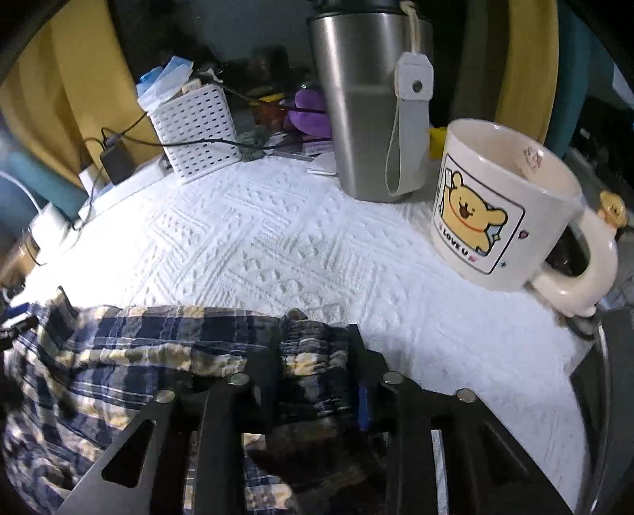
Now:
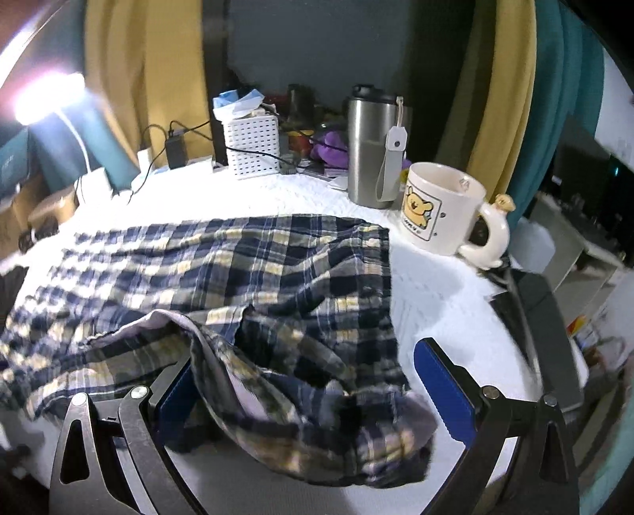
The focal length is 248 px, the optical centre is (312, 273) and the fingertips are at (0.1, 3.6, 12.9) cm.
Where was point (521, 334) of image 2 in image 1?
[599, 421]
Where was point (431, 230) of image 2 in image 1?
[497, 259]
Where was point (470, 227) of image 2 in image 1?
[554, 244]
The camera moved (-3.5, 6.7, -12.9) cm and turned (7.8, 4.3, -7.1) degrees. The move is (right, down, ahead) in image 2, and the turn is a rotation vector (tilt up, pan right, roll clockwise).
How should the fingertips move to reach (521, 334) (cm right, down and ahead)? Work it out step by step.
In image 1: (599, 421)
Lens distortion: too large to triangulate
Depth by eye ≈ 16.7 cm
Right of the camera ≈ 19.9 cm
Down from the camera ≈ 5.8 cm
From the fingertips = (right, down, depth) - fingertips = (19.9, 5.8, 16.7) - (0.1, 3.6, 12.9) = (19.8, 2.2, 3.8) cm
Between the fingers? no
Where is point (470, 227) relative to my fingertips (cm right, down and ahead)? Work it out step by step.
In image 1: (554, 244)
Lens distortion: too large to triangulate
Depth by eye ≈ 23.8 cm
Right of the camera ≈ 18.1 cm
Down from the camera ≈ -5.2 cm
From the fingertips = (right, down, depth) - fingertips = (18.1, -5.2, 23.8) - (0.1, 3.6, 12.9) = (18.0, -8.8, 10.9) cm
Between the fingers? no
